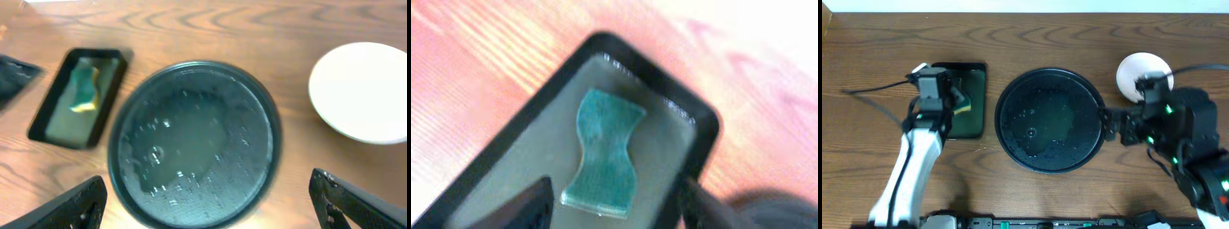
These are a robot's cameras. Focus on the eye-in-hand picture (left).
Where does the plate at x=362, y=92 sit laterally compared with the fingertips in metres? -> Right 0.297 m
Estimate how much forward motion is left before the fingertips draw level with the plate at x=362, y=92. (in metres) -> 0.292 m
